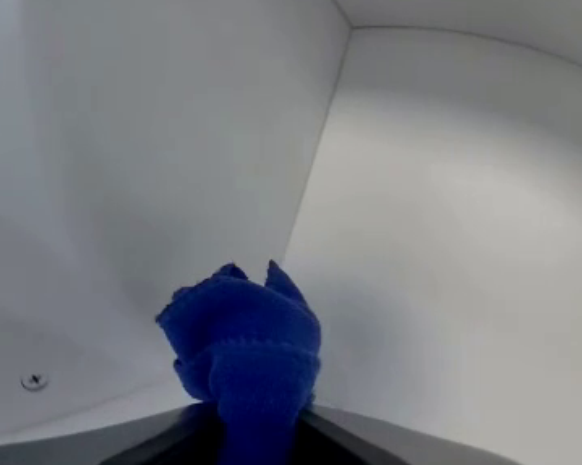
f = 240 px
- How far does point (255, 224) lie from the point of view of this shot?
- 6.8in.
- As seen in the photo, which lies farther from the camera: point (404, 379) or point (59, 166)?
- Point (404, 379).
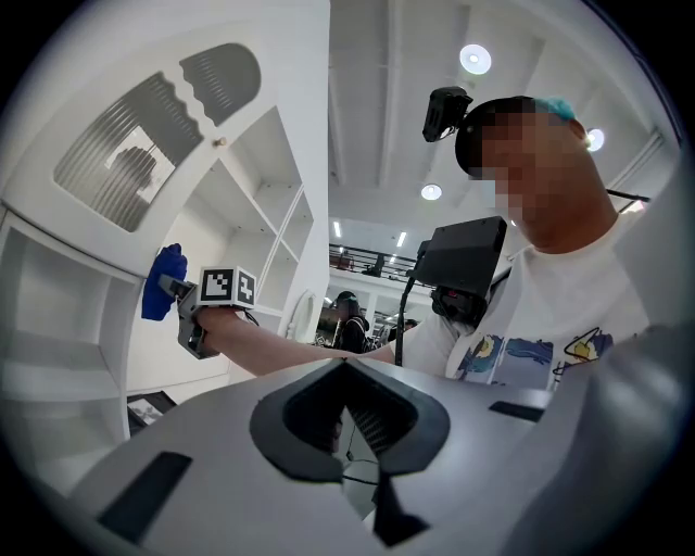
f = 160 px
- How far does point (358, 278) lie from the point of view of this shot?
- 198.7in.
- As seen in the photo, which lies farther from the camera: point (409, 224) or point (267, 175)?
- Point (409, 224).
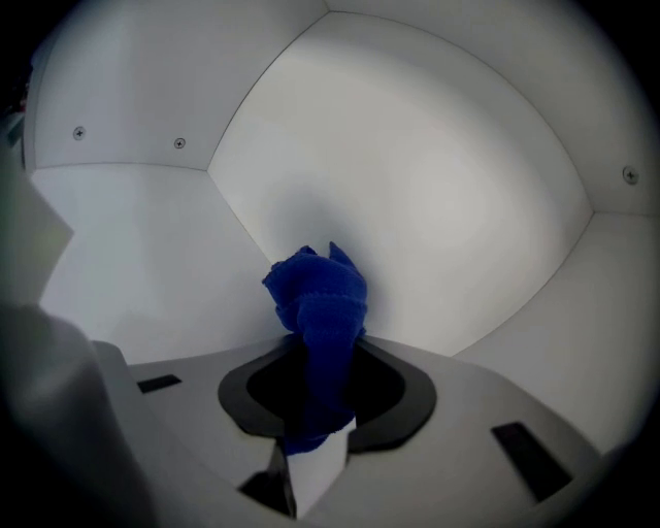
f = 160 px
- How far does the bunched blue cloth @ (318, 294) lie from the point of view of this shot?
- 3.4in.
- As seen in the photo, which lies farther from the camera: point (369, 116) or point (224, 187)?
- Point (224, 187).
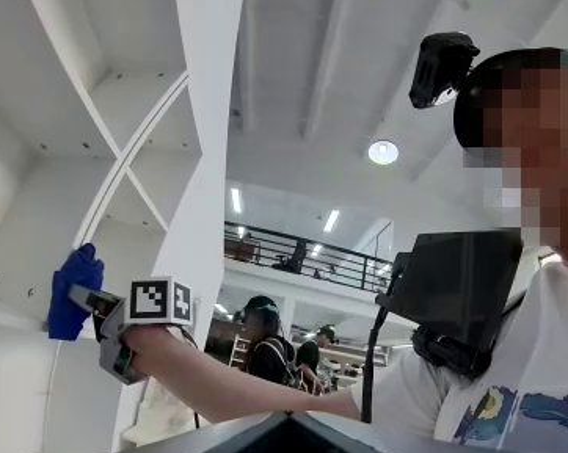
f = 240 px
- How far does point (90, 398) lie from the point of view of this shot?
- 16.1in.
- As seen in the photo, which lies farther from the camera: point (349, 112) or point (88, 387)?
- Point (349, 112).
